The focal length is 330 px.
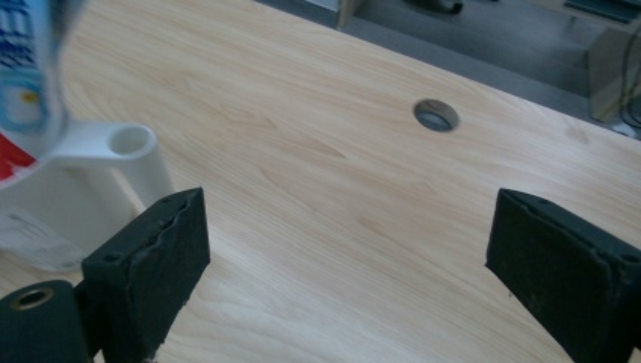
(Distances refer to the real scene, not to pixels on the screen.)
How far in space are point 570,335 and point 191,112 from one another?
1.028 ft

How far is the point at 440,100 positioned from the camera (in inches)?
14.19

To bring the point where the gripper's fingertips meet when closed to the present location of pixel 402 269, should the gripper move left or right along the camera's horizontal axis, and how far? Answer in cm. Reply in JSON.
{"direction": "right", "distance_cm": 5.2}

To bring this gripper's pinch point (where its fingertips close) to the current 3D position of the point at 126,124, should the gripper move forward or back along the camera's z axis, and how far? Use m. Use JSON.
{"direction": "forward", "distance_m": 0.054}

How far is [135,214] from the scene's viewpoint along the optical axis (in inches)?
9.55

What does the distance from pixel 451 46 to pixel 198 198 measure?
170.8 cm

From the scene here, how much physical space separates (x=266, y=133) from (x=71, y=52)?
0.234 metres

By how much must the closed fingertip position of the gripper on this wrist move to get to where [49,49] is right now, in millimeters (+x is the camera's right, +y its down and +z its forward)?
(-111, -56, 11)

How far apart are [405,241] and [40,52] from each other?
0.779 ft

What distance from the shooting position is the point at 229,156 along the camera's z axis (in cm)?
28.5

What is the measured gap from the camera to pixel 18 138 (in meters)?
0.137

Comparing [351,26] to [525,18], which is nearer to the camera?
[351,26]

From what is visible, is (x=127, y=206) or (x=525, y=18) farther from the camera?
(x=525, y=18)

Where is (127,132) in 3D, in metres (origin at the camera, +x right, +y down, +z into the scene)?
(-0.097, -0.025, 0.165)

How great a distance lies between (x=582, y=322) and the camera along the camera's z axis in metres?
0.065

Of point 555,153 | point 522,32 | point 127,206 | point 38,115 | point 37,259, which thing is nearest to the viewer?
point 38,115

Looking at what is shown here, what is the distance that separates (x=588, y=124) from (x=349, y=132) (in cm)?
27.6

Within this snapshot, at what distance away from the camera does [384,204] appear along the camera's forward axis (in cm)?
27.4

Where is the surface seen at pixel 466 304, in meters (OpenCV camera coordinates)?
(0.104, 0.088, 0.232)

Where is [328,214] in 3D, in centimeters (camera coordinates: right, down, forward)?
(0.7, 2.6, 26.3)

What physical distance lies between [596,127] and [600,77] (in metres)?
1.463

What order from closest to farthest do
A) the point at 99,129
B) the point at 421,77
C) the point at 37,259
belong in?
the point at 99,129
the point at 37,259
the point at 421,77

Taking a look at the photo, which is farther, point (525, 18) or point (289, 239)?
point (525, 18)

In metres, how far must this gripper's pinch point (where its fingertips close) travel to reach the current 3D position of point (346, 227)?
0.149

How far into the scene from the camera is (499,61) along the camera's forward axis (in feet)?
4.936

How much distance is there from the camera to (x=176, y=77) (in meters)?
0.336

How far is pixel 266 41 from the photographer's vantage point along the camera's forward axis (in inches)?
15.32
